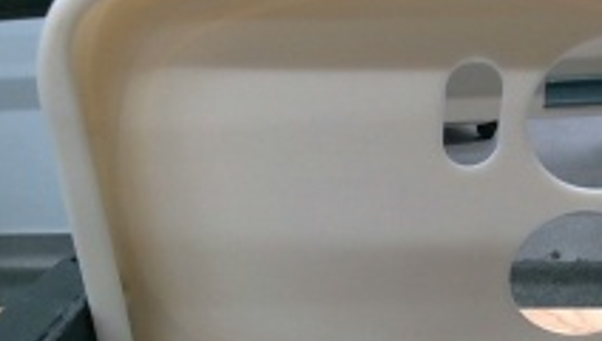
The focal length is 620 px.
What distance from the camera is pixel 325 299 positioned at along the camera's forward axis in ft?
0.245

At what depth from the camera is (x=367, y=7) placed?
0.205ft

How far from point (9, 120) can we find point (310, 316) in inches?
62.01

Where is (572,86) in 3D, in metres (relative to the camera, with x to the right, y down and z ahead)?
(0.552, -0.171, 1.236)

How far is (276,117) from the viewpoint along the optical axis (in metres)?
0.067

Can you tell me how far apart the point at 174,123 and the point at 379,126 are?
2.2 cm

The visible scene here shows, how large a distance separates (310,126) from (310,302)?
0.022m

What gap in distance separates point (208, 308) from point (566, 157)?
1.881m

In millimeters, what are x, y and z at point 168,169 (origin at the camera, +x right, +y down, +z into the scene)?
(-15, 0, 71)

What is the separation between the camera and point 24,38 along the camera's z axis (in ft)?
4.568

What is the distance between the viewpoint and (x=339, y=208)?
0.070 meters

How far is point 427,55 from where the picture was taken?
0.064 meters

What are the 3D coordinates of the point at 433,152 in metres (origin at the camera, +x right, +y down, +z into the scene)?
(0.015, -0.002, 0.068)

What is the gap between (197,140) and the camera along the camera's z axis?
0.228 ft

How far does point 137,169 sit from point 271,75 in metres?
0.019

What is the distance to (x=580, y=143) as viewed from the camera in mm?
1840

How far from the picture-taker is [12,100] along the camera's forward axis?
57.81 inches
